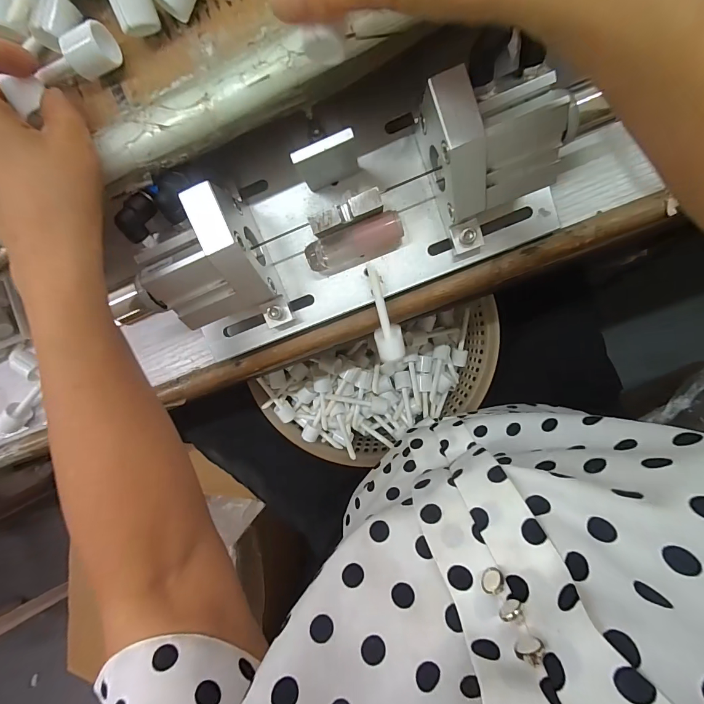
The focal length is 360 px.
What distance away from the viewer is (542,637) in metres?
0.141

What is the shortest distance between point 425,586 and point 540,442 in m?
0.122

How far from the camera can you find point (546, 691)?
129mm

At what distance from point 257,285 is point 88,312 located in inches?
3.63

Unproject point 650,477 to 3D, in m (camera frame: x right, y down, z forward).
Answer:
(0.130, 0.055, 0.158)

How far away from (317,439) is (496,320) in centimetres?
26.5

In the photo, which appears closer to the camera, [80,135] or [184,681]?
[184,681]

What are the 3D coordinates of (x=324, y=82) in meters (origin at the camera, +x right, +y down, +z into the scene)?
(-0.015, -0.148, 0.201)

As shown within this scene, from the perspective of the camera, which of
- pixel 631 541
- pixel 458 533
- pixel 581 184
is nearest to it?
pixel 631 541

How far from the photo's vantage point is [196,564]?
0.215 m

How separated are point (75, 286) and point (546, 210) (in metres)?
0.289

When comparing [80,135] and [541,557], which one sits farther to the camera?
[80,135]

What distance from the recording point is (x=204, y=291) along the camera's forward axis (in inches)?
9.38

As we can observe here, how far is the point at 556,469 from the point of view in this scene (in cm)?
20.0

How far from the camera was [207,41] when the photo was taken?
0.200 meters

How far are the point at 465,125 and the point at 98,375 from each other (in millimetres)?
228

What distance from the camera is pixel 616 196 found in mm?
265

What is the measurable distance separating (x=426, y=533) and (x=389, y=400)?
27.0cm

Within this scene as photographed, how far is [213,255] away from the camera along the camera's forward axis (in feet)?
0.694

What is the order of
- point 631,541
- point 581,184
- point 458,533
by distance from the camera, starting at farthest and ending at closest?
point 581,184, point 458,533, point 631,541

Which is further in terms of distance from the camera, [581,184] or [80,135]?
[581,184]

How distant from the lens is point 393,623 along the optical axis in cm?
17.1

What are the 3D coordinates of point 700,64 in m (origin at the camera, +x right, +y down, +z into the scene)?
(0.119, -0.098, 0.124)
